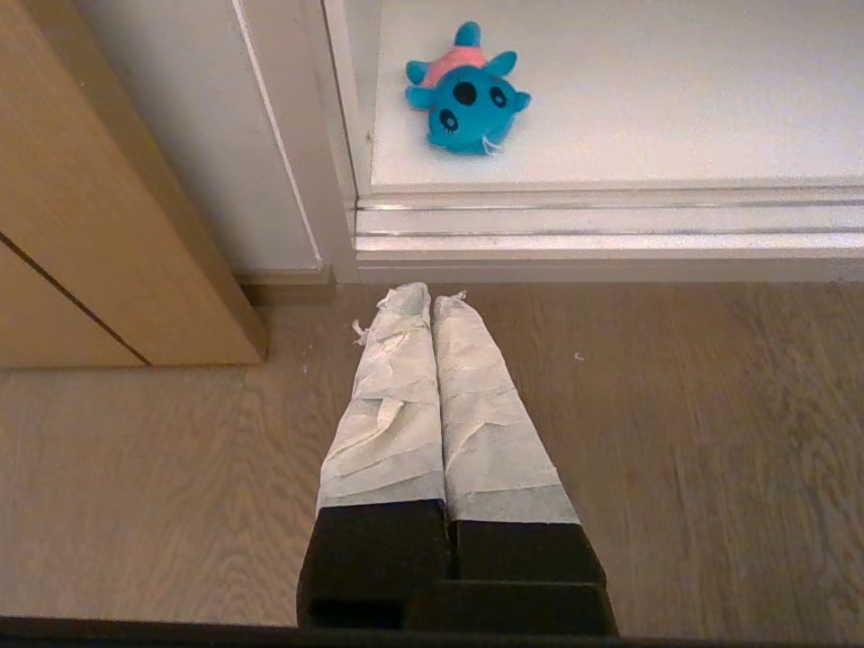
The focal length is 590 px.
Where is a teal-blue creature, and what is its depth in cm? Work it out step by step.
Pixel: (471, 100)
Edge pixels: (428, 124), (515, 63)
Apparent size = √((515 - 428)² + (124 - 63)²) = 106 px
Physical size ≈ 14.3 cm
Depth = focal length × physical size / apparent size = 590 × 14.3 / 106 = 79.6 cm
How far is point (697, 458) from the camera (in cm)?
66.5
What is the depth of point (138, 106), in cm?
49.8
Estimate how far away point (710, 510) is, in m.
0.640
